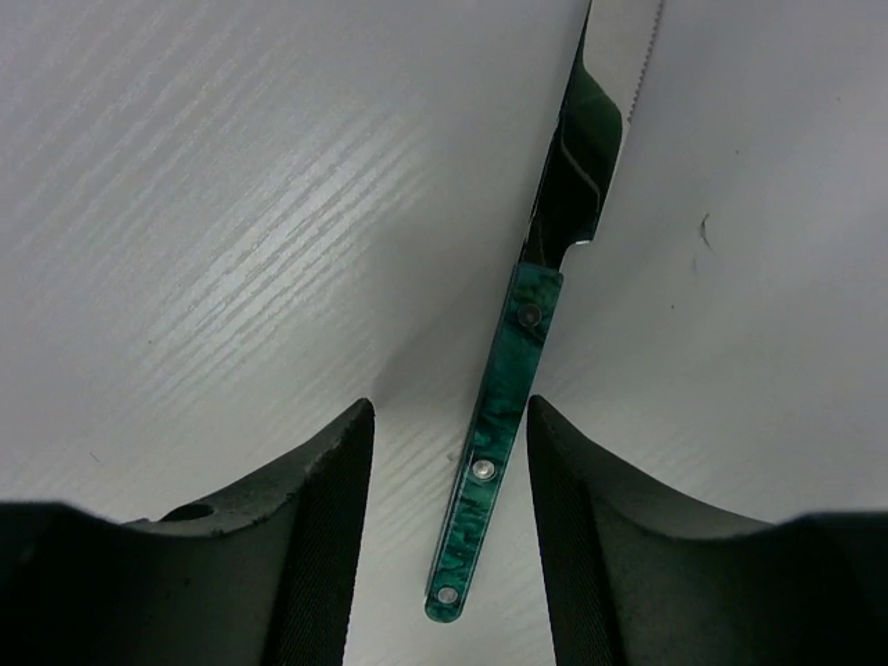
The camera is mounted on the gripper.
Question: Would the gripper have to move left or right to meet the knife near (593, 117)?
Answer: right

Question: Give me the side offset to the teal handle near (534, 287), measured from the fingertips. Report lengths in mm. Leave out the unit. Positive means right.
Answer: 23

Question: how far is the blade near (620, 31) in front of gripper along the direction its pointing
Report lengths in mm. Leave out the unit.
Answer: 50

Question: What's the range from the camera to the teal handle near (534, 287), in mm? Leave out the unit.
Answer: 140

